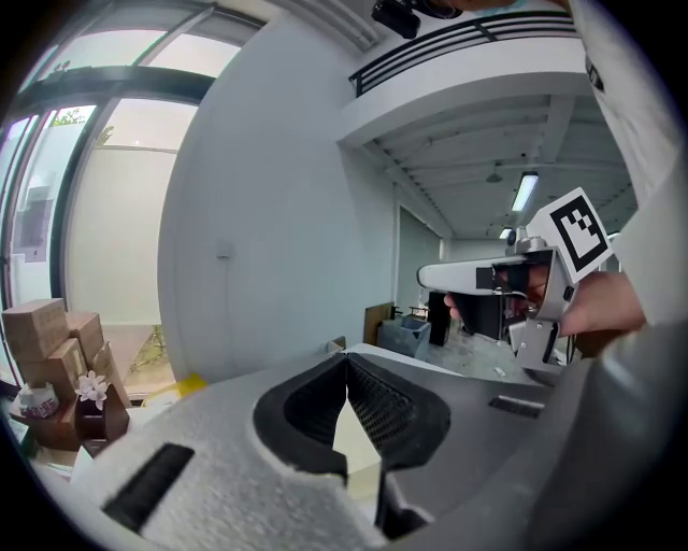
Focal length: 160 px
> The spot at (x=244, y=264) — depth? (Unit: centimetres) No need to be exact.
90 cm
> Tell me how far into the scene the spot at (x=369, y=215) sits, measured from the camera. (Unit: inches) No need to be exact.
67 in
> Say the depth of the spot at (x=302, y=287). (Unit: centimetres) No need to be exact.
120 cm
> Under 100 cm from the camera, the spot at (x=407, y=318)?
no
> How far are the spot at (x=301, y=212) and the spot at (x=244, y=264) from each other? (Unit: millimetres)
554 mm
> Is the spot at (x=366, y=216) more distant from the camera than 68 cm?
yes
